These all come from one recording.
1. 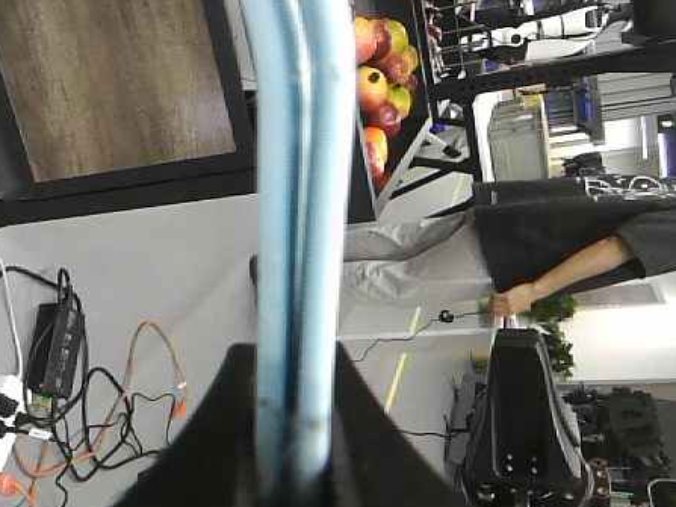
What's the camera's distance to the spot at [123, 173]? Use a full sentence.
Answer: The spot at [123, 173] lies at roughly 127 centimetres from the camera.
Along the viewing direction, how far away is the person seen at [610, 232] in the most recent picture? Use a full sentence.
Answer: In camera coordinates, the person seen at [610, 232] in the most recent picture has a depth of 186 centimetres.
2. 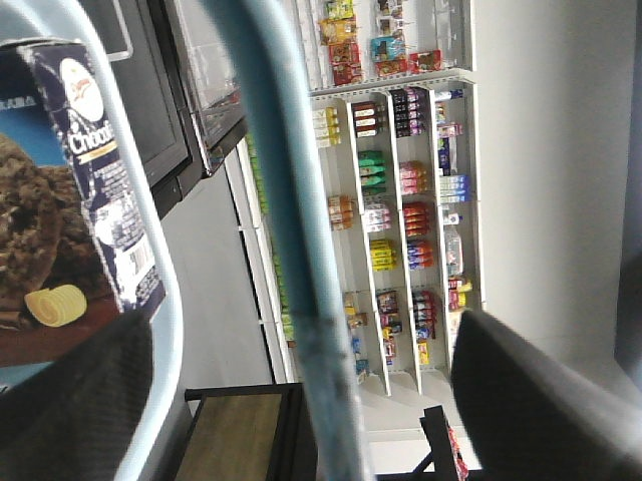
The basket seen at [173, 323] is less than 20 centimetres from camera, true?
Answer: nope
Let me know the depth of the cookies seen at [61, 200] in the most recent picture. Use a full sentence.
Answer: The cookies seen at [61, 200] in the most recent picture sits 19 centimetres from the camera.
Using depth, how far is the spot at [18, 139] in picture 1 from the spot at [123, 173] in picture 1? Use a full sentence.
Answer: The real-world distance between the spot at [18, 139] in picture 1 and the spot at [123, 173] in picture 1 is approximately 21 centimetres.
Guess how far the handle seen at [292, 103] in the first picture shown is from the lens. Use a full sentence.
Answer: Relative to the camera, the handle seen at [292, 103] in the first picture shown sits at a depth of 8 centimetres.
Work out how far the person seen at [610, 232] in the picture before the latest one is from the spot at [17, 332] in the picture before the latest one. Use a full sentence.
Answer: The distance from the person seen at [610, 232] in the picture before the latest one to the spot at [17, 332] in the picture before the latest one is 136 centimetres.
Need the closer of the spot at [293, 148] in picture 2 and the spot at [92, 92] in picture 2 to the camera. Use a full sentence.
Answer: When the spot at [293, 148] in picture 2 and the spot at [92, 92] in picture 2 are compared by distance to the camera, the closer is the spot at [293, 148] in picture 2.
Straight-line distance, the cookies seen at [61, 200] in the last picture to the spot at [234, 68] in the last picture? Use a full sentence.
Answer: The 3D distance between the cookies seen at [61, 200] in the last picture and the spot at [234, 68] in the last picture comes to 14 centimetres.
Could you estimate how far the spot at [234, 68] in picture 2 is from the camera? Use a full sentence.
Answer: The range from the camera to the spot at [234, 68] in picture 2 is 7 centimetres.
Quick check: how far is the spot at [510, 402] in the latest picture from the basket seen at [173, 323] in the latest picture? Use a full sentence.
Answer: The distance from the spot at [510, 402] in the latest picture to the basket seen at [173, 323] in the latest picture is 22 centimetres.
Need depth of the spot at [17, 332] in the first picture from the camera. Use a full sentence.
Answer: Judging by eye, the spot at [17, 332] in the first picture is 141 centimetres from the camera.
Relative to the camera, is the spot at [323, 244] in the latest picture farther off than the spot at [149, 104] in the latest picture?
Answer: nope
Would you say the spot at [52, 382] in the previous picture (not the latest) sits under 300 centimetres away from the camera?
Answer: yep
